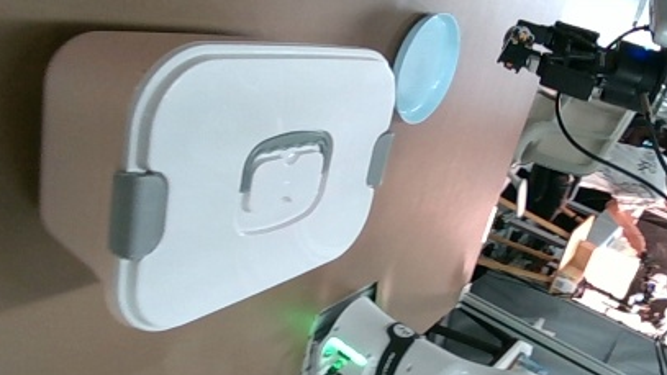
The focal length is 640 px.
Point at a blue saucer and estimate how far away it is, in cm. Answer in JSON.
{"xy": [425, 67], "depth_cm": 102.4}
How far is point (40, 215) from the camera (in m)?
0.550
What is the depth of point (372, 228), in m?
1.118
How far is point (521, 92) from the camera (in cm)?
148.5
